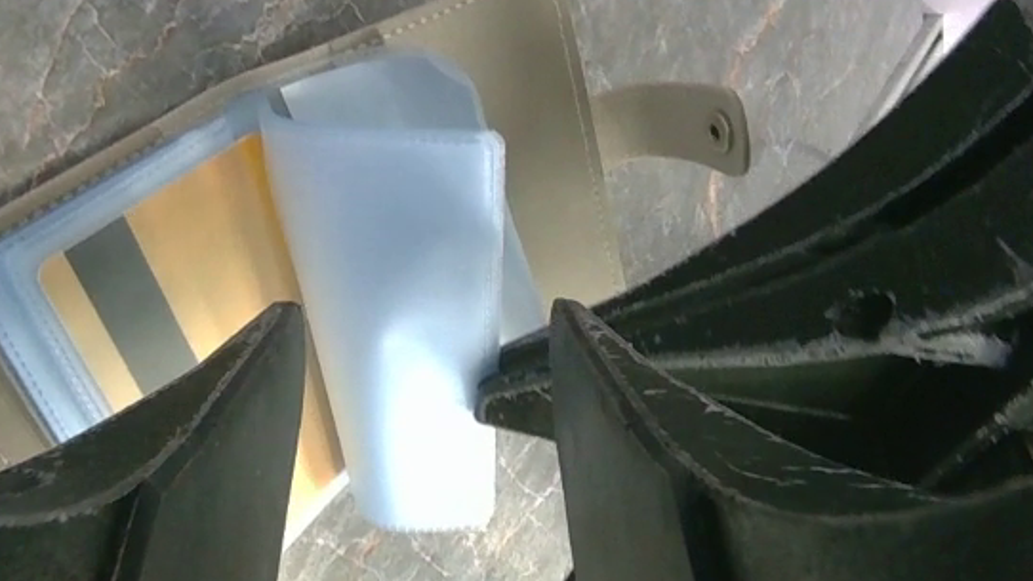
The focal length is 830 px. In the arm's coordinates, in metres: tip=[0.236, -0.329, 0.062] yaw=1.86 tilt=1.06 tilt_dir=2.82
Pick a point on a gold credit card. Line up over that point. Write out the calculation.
Gold credit card: pixel (176, 273)
Spot straight below the gripper: (344, 304)
Gap right in the picture ≈ -0.026 m
Gap up in the picture ≈ 0.007 m
Picture right, in the arm's axes = (cos(yaw), sin(yaw)) = (cos(1.86), sin(1.86)) = (-0.285, 0.958)
Picture up, in the arm's axes = (-sin(yaw), cos(yaw)) = (-0.958, -0.285)
Move = gap right × picture right + gap up × picture up = -0.026 × (-0.285, 0.958) + 0.007 × (-0.958, -0.285) = (0.001, -0.027) m
Target = tip + move = (0.236, -0.329) + (0.001, -0.027) = (0.237, -0.356) m
Distance to move = √(0.001² + (-0.027)²) = 0.027 m
Already lined up (within 0.02 m)? 0.027 ≥ 0.02, so no
